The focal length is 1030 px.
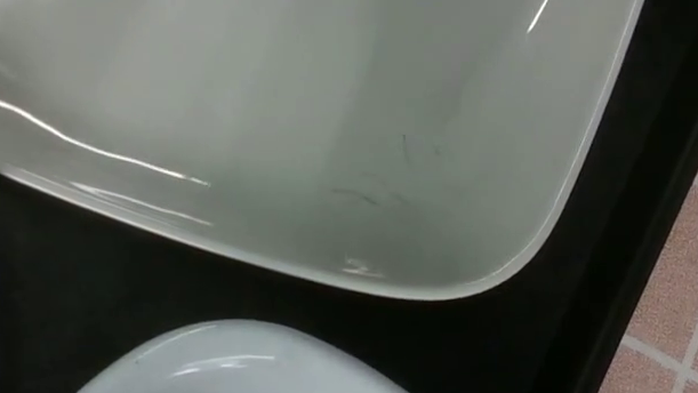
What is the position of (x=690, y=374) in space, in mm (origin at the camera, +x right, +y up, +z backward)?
(90, -47, -281)

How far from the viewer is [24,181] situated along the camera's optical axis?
21.9 centimetres

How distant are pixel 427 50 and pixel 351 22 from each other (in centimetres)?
2.1

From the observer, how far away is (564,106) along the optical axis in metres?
0.26

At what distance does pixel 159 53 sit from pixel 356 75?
49mm

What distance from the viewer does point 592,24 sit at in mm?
269

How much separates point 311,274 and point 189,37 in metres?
0.07

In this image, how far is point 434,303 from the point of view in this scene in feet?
0.85

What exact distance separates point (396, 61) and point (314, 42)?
0.02 meters

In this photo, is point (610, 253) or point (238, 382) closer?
point (238, 382)

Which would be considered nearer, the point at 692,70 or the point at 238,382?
the point at 238,382

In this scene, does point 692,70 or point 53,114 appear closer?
point 53,114

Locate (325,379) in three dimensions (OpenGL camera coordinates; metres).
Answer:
(-0.005, -0.040, -0.226)

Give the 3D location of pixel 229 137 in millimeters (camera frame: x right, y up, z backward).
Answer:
(-29, 14, -246)

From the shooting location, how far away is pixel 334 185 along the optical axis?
9.83 inches

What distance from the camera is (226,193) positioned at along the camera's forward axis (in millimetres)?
241

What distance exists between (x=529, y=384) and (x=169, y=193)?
0.342 feet

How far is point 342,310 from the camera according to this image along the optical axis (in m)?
0.25

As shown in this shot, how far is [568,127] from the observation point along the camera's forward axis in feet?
0.85

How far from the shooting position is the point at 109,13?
24.1cm
